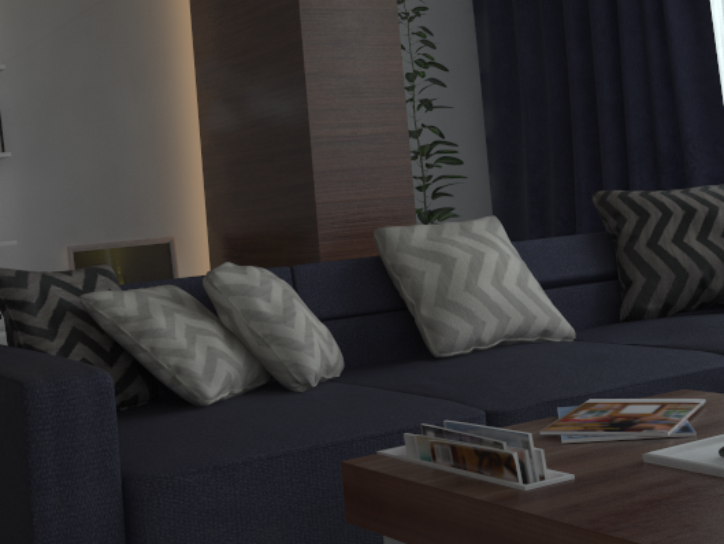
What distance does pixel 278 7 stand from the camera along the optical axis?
4.74m

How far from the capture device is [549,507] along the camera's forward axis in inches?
65.6

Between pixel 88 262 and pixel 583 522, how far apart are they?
4.08m

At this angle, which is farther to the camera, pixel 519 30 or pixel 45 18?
pixel 519 30

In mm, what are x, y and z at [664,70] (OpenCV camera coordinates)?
(1326, -879, 5241)

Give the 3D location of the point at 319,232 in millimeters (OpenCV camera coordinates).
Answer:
(-162, -153, 4643)

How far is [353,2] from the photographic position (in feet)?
15.5

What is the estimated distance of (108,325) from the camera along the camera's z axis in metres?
2.93

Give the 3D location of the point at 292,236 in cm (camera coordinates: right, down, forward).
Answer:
(-28, -14, 482)

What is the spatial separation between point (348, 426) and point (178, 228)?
3.15 metres

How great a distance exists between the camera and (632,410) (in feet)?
7.32

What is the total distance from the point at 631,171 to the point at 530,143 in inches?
29.2

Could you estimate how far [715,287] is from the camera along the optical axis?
394 cm

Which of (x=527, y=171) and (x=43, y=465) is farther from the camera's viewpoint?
(x=527, y=171)

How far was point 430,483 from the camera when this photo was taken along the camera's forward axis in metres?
1.87

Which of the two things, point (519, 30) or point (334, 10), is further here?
point (519, 30)

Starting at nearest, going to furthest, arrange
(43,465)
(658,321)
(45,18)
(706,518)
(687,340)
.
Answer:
(706,518), (43,465), (687,340), (658,321), (45,18)

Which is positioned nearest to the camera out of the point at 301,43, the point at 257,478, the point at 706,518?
the point at 706,518

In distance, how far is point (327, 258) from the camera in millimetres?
4662

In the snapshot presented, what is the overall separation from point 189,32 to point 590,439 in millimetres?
4002

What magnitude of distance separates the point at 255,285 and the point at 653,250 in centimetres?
153

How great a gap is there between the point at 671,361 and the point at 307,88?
6.60 feet

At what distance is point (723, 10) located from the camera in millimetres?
4960
